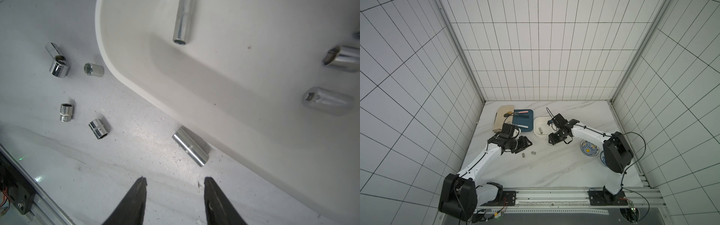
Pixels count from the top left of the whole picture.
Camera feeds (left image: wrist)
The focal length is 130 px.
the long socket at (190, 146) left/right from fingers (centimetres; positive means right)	1.8
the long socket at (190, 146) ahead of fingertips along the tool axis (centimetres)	6.1
